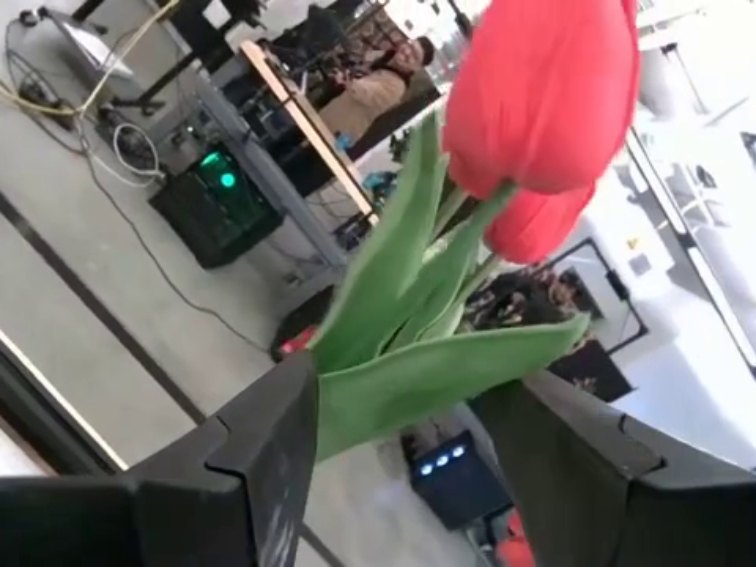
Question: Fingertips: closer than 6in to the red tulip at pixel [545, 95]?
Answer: yep

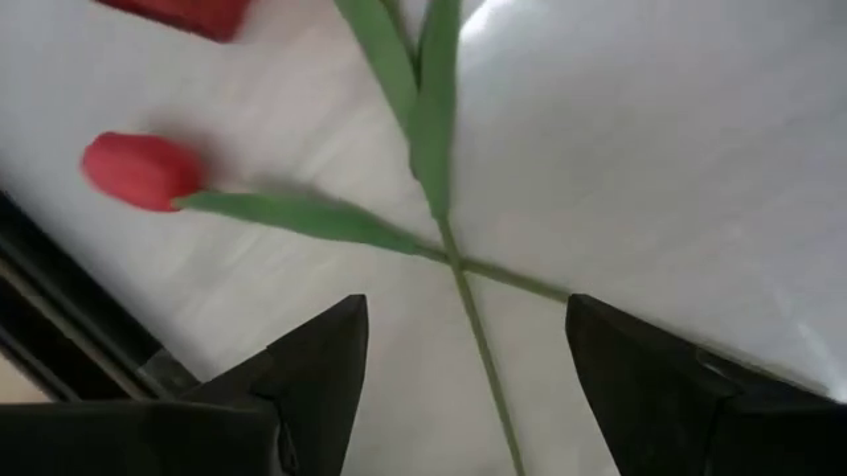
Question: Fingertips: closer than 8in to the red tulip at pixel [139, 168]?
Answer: yep

